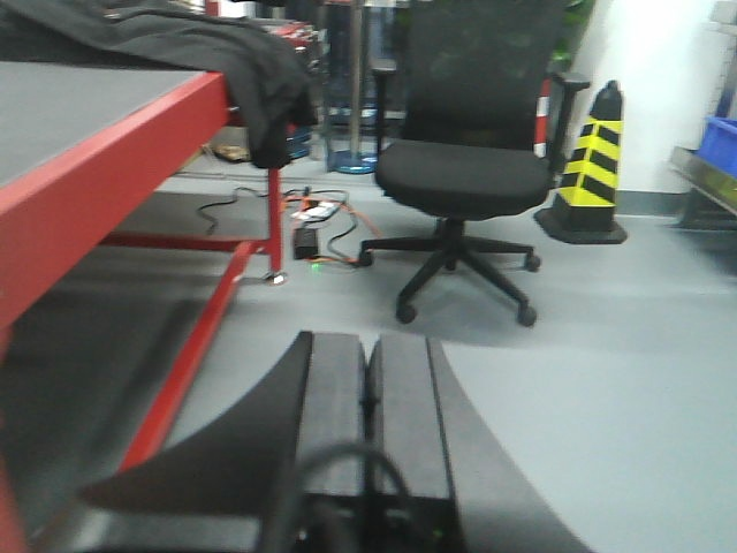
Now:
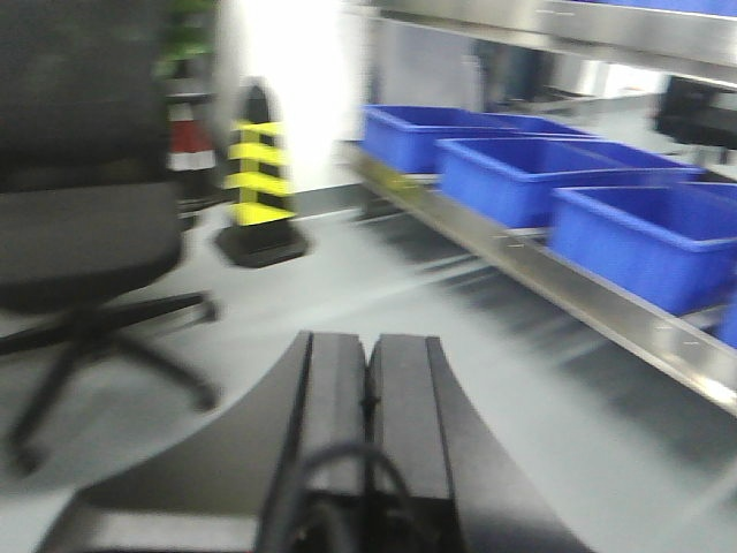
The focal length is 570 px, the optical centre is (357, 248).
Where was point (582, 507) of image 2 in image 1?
[685, 497]
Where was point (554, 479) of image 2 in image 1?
[660, 468]
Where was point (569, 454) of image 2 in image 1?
[679, 447]
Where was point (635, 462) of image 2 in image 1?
out of view
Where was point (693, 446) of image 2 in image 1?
out of view
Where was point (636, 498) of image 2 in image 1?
out of view
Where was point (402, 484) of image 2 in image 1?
on the gripper
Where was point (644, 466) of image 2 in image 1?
out of view
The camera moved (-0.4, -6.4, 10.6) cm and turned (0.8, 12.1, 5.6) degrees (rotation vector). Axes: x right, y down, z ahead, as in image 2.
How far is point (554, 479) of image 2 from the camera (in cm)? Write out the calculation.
Same point in image 1: (660, 468)
Lens distortion: small
Corrected for the turn = (660, 468) rotated by (-0.8, -12.1, -5.6) degrees = (539, 435)
Disparity in y = 435 - 479 = -44 px
Pixels from centre = 435 - 248 = 187 px
Depth = (focal length × move down - pixels from centre × move ahead) / disparity = (570 × (-6.4) - 187 × 10.6) / (-44) = (-3648 - 1982.2) / (-44) = -5630.2 / (-44) = 128.0 cm
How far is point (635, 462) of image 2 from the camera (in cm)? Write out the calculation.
Same point in image 1: out of view, so can't triangulate
Estimated depth ≈ 135.6 cm
